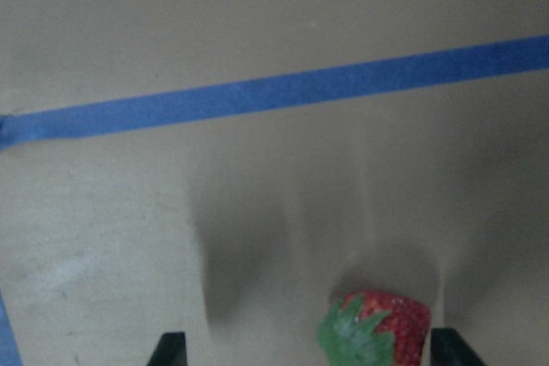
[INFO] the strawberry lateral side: right
